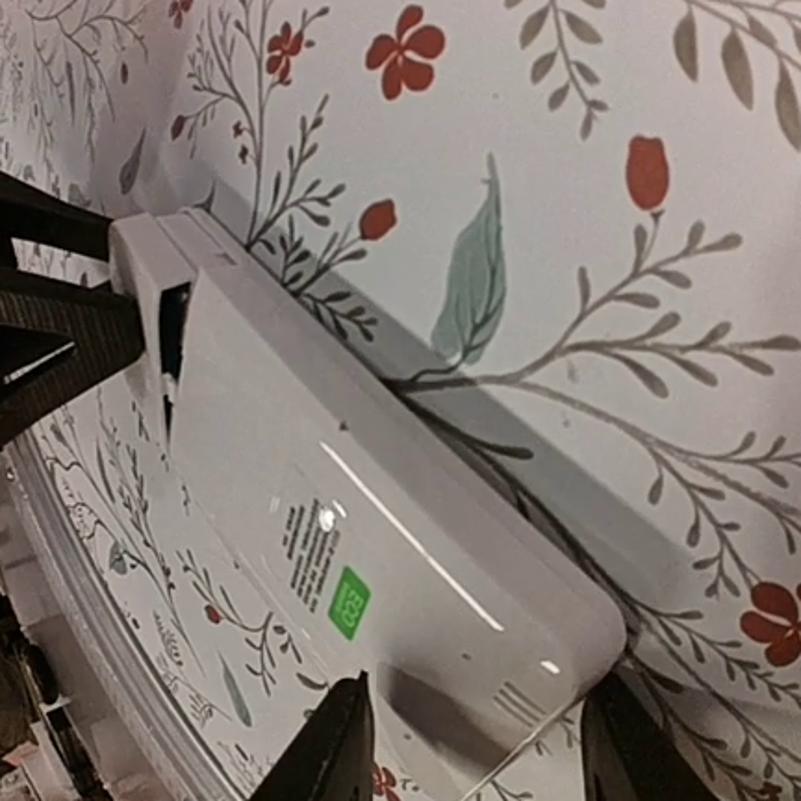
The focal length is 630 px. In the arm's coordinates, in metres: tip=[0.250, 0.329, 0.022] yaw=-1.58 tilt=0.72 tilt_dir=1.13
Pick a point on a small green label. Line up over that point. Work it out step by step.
Small green label: at (351, 596)
Going straight down, the gripper lands at: (476, 705)
Gap right in the image ≈ -0.020 m
Gap up in the image ≈ 0.018 m
Image right, in the arm's axes = (cos(yaw), sin(yaw)) = (cos(-1.58), sin(-1.58)) = (-0.009, -1.000)
Image up, in the arm's axes = (-sin(yaw), cos(yaw)) = (1.000, -0.009)
Move = gap right × image right + gap up × image up = -0.020 × (-0.009, -1.000) + 0.018 × (1.000, -0.009) = (0.018, 0.020) m
New position = tip + move = (0.250, 0.329) + (0.018, 0.020) = (0.268, 0.349) m
Distance to move = √(0.018² + 0.020²) = 0.027 m
Lined up before the move (within 0.02 m)? 0.027 ≥ 0.02, so no
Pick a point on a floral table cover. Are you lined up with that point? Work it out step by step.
Floral table cover: at (681, 219)
Going straight down, the gripper lands at: (476, 705)
Gap right in the image ≈ 0.026 m
Gap up in the image ≈ 0.074 m
Image right, in the arm's axes = (cos(yaw), sin(yaw)) = (cos(-1.58), sin(-1.58)) = (-0.009, -1.000)
Image up, in the arm's axes = (-sin(yaw), cos(yaw)) = (1.000, -0.009)
Move = gap right × image right + gap up × image up = 0.026 × (-0.009, -1.000) + 0.074 × (1.000, -0.009) = (0.074, -0.027) m
New position = tip + move = (0.250, 0.329) + (0.074, -0.027) = (0.324, 0.302) m
Distance to move = √(0.074² + (-0.027)²) = 0.079 m
Lined up (within 0.02 m)? 0.079 ≥ 0.02, so no
